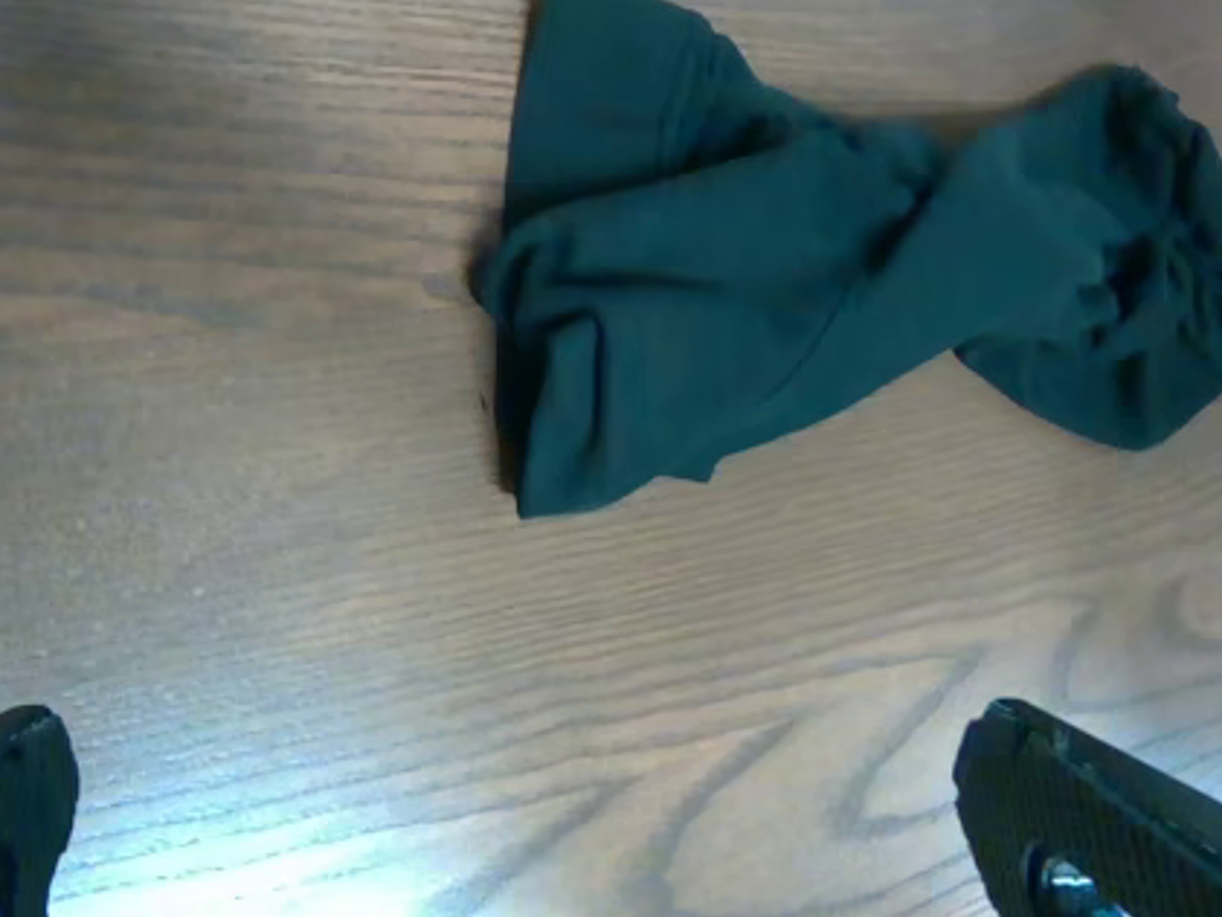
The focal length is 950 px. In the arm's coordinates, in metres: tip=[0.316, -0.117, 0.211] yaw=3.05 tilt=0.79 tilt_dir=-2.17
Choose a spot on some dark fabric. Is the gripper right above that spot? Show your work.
Dark fabric: pixel (756, 253)
Spot straight below the gripper: (203, 662)
Gap right in the image: about 0.207 m
Gap up in the image: about 0.164 m
Image right, in the arm's axes = (cos(yaw), sin(yaw)) = (cos(3.05), sin(3.05)) = (-0.996, 0.091)
Image up, in the arm's axes = (-sin(yaw), cos(yaw)) = (-0.091, -0.996)
Move = gap right * image right + gap up * image up = 0.207 * (-0.996, 0.091) + 0.164 * (-0.091, -0.996) = (-0.221, -0.145) m
Goal = tip + move = (0.316, -0.117) + (-0.221, -0.145) = (0.095, -0.262) m
Distance to move = sqrt((-0.221)^2 + (-0.145)^2) = 0.264 m
Lined up (within 0.02 m)? 0.264 >= 0.02, so no
